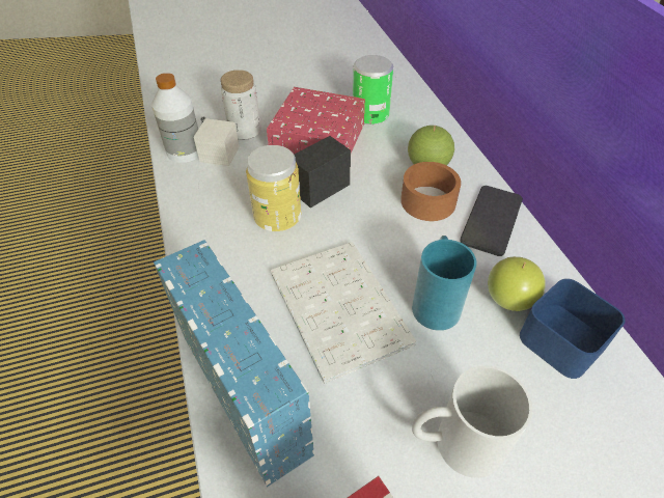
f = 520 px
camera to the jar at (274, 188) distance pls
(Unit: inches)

29.8 inches

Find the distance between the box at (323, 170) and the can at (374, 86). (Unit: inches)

9.1 inches

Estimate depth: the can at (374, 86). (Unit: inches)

37.5 inches

